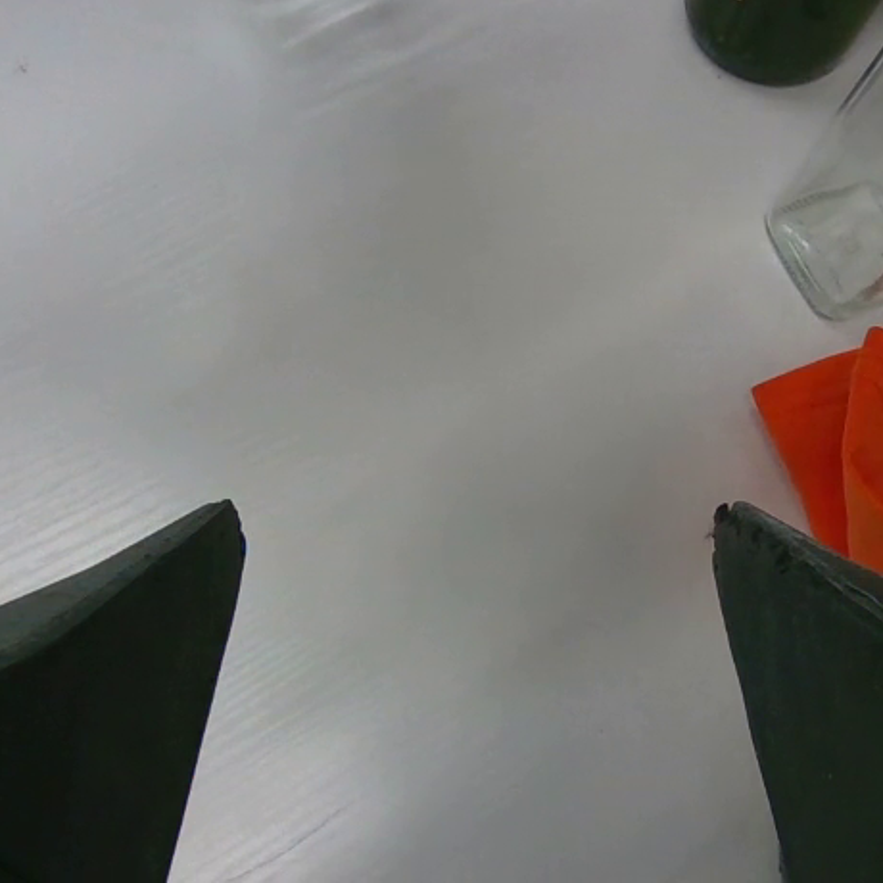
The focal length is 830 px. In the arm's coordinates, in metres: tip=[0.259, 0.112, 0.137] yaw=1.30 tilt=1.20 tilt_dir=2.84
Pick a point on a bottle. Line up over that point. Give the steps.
Bottle: pixel (778, 14)
Where the gripper would land: (449, 596)
Offset right in the picture ~ 0.116 m
Offset up in the picture ~ 0.206 m
Picture right, in the arm's axes = (cos(yaw), sin(yaw)) = (cos(1.30), sin(1.30)) = (0.267, 0.964)
Picture up, in the arm's axes = (-sin(yaw), cos(yaw)) = (-0.964, 0.267)
Move = offset right * picture right + offset up * picture up = 0.116 * (0.267, 0.964) + 0.206 * (-0.964, 0.267) = (-0.168, 0.167) m
New position = tip + move = (0.259, 0.112) + (-0.168, 0.167) = (0.091, 0.279) m
Length of the move = sqrt((-0.168)**2 + 0.167**2) = 0.237 m
Lined up already (within 0.02 m)? 0.237 >= 0.02, so no
